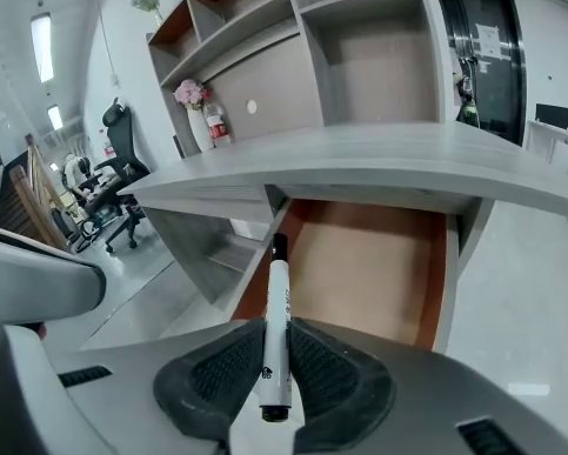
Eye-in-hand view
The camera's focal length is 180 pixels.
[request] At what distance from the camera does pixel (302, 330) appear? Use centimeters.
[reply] Approximately 9.2 cm
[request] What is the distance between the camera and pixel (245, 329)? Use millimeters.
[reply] Approximately 90 mm
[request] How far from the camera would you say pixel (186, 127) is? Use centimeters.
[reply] Approximately 64.9 cm
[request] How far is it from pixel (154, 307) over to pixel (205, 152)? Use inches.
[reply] Approximately 32.8 in
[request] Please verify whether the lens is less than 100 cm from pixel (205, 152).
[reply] Yes
